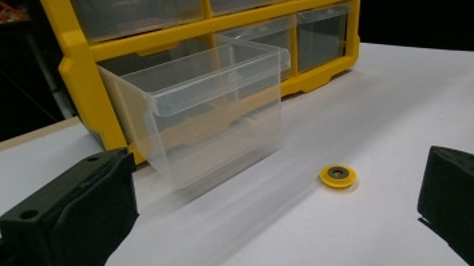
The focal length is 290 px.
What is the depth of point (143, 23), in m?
0.256
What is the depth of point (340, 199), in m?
0.227
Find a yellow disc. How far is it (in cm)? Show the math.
Position in the image: (339, 175)
Opposite edges: (320, 176), (356, 176)
Apparent size = 356 − 320 = 36 px
Physical size ≈ 3.0 cm
Distance = focal length × physical size ÷ apparent size = 290 × 3.0 ÷ 36 = 24.2 cm
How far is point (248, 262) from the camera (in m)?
0.186
